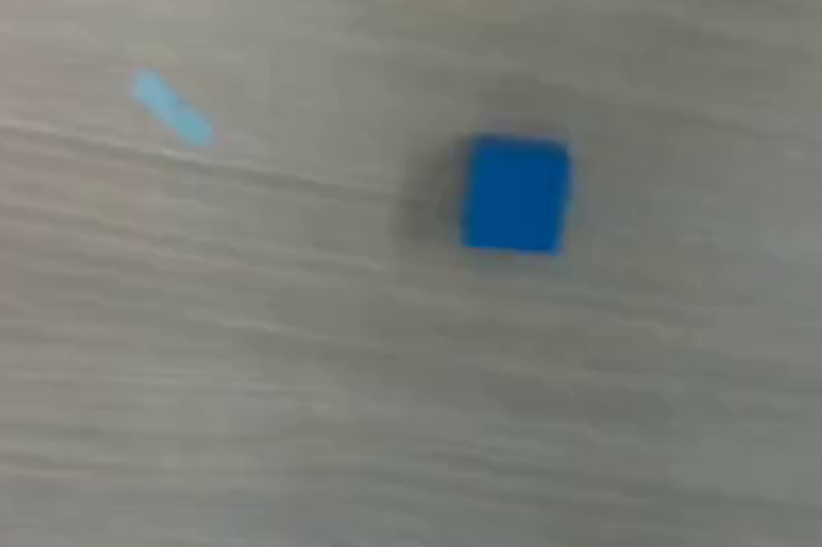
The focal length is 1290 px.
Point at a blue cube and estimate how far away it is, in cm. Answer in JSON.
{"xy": [516, 174], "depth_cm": 32.3}
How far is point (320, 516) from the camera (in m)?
0.387
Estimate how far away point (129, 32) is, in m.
0.336
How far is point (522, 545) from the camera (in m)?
0.390
